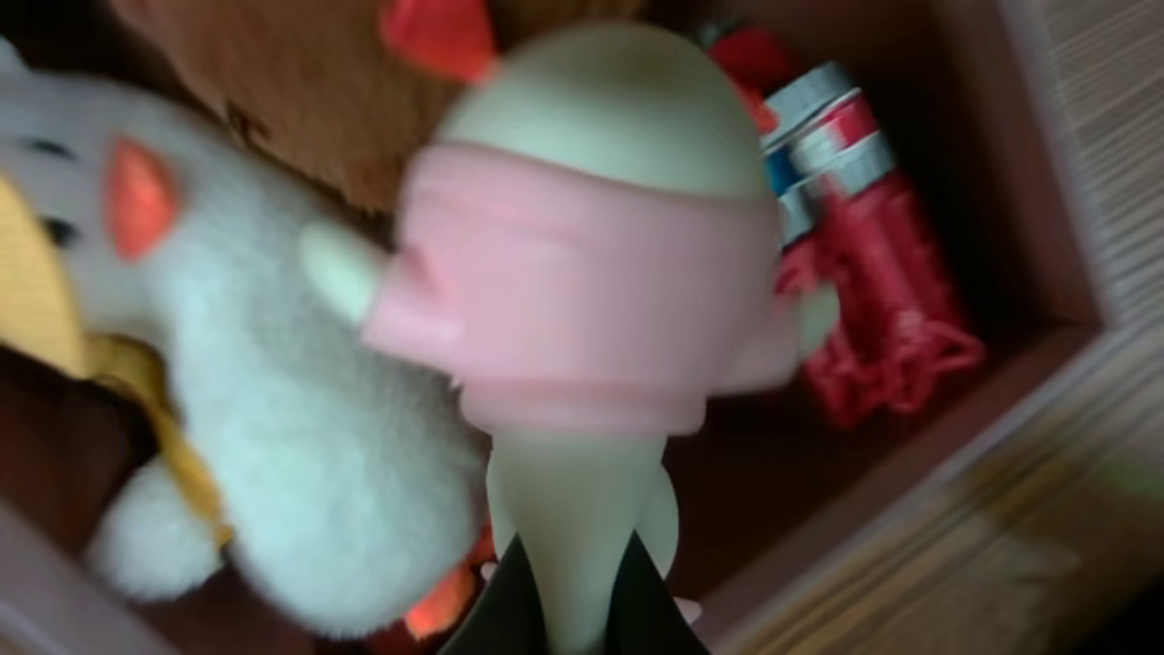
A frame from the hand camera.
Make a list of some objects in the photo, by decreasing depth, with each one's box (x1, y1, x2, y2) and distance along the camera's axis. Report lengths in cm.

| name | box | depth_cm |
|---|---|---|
| brown box | [666, 0, 1106, 651] | 12.4 |
| red toy robot | [711, 27, 984, 428] | 12.4 |
| white plush duck | [0, 42, 484, 637] | 11.0 |

